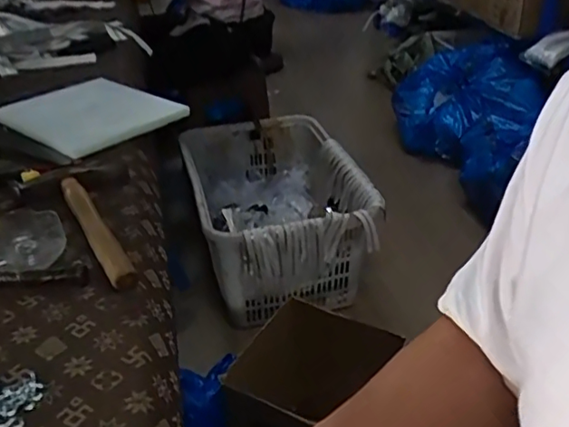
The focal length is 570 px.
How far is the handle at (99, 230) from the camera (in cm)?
61.6
